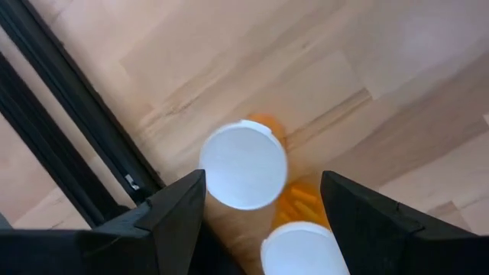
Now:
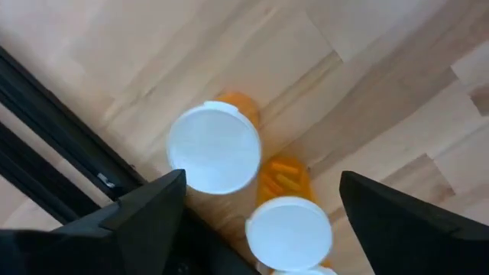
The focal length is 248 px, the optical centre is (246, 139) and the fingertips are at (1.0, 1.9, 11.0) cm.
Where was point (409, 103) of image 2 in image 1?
[436, 147]
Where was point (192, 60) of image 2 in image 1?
[230, 81]
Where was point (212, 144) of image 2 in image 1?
[242, 160]
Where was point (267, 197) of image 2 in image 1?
[284, 221]
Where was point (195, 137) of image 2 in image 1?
[226, 152]
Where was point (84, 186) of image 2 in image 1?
[109, 185]
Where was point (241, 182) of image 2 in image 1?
[262, 201]
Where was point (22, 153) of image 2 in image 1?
[61, 145]
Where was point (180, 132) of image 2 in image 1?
[215, 146]
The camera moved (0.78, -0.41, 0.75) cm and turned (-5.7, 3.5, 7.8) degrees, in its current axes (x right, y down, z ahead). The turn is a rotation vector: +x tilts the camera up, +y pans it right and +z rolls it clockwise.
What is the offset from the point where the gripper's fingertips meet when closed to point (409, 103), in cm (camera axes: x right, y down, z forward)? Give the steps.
In image 1: (436, 147)
Lens distortion: small
With the camera's turn undone = (436, 147) rotated by (5.7, -3.5, -7.8) degrees = (412, 99)
Parallax in y = 99 - 103 = -4 px, too small to triangulate
Estimated depth: about 17.5 cm
Right of the camera = (x - centre x) * depth / focal length = (409 - 246) * 17.5 / 248 = 11.5 cm
Down from the camera = (y - centre y) * depth / focal length = (103 - 139) * 17.5 / 248 = -2.5 cm
Offset = (right, down, depth) - fingertips = (11.5, -2.5, 17.5) - (1.0, 1.9, 11.0) = (10.5, -4.4, 6.5) cm
If I closed now, would that point be between the fingertips? no
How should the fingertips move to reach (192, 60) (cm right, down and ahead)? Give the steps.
In image 1: (230, 81)
Lens distortion: small
With the camera's turn undone = (230, 81) rotated by (5.7, -3.5, -7.8) degrees = (204, 58)
Parallax in x = 204 - 192 = 12 px
Pixels from centre = 204 - 246 = -42 px
Depth = (focal length * move right - pixels from centre * move ahead) / parallax = (248 * 0.78 - (-42) * 0.75) / 12 = (193.44 - (-31.5)) / 12 = 224.94 / 12 = 18.7 cm
Right of the camera = (x - centre x) * depth / focal length = (192 - 246) * 18.7 / 248 = -4.1 cm
Down from the camera = (y - centre y) * depth / focal length = (60 - 139) * 18.7 / 248 = -6.0 cm
Offset = (right, down, depth) - fingertips = (-4.1, -6.0, 18.7) - (1.0, 1.9, 11.0) = (-5.1, -7.9, 7.7) cm
If I closed now, would that point be between the fingertips? no
